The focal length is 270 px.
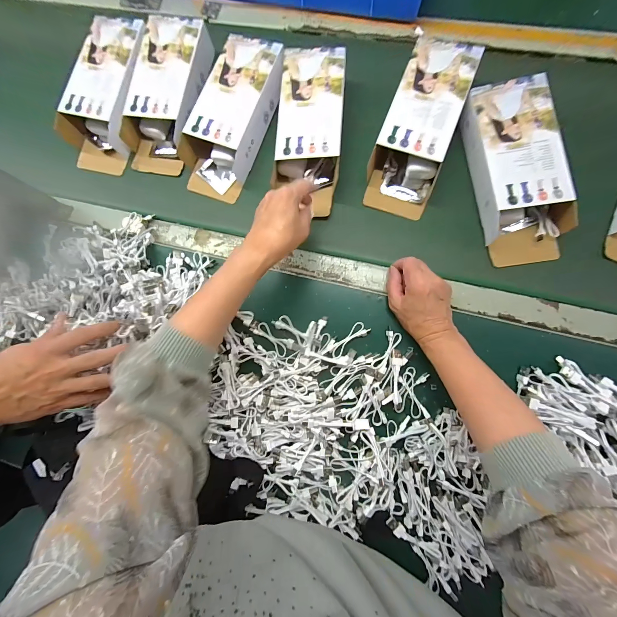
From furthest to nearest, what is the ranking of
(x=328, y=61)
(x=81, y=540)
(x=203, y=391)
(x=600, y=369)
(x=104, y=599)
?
1. (x=328, y=61)
2. (x=600, y=369)
3. (x=203, y=391)
4. (x=81, y=540)
5. (x=104, y=599)

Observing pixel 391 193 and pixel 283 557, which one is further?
pixel 391 193

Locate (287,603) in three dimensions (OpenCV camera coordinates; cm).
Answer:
(-1.5, 21.3, 19.3)

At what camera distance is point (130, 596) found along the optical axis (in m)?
0.139

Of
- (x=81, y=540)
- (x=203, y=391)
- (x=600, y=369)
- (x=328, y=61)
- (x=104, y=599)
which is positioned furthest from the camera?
(x=328, y=61)

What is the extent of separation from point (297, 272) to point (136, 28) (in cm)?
49.3

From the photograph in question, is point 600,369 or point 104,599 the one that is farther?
point 600,369

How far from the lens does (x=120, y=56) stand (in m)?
0.447

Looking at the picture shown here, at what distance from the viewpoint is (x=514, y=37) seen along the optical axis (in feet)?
1.445

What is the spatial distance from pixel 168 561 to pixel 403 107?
54.7cm

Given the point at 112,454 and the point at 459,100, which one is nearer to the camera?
the point at 112,454

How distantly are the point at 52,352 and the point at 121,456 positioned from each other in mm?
176

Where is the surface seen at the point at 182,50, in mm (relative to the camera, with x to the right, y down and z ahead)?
(-208, -424, 440)

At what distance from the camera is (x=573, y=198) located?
13.69 inches

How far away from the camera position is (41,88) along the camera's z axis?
2.052 ft

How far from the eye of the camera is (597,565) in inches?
7.08

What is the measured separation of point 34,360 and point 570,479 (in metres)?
0.514

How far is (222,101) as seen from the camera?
0.422 metres

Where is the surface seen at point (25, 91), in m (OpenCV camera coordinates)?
(-0.644, -0.494, 0.608)

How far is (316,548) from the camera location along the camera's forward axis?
0.809 feet

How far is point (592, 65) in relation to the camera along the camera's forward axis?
0.436 meters

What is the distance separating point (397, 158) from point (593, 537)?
47.0cm

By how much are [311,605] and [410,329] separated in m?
0.287
